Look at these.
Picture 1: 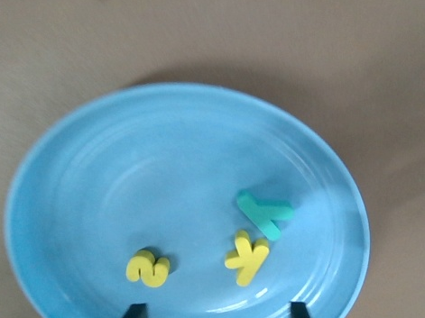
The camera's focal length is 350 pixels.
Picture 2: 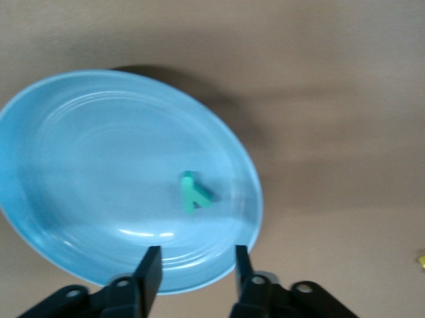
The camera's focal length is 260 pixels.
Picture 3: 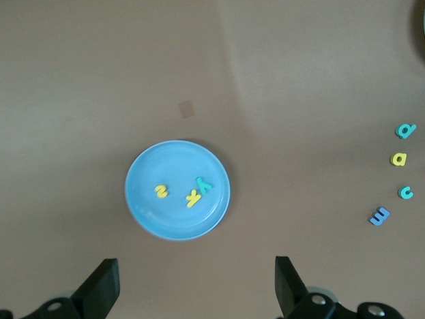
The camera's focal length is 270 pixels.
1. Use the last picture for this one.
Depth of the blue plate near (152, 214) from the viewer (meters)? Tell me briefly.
0.524 meters from the camera.
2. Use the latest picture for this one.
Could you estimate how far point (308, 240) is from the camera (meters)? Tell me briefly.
I'd estimate 0.543 meters.
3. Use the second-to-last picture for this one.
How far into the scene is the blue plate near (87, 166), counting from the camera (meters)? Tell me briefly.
Its depth is about 0.195 meters.
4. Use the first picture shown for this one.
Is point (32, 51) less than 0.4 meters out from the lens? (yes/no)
yes
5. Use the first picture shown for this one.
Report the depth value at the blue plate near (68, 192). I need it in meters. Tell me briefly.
I'd estimate 0.197 meters.
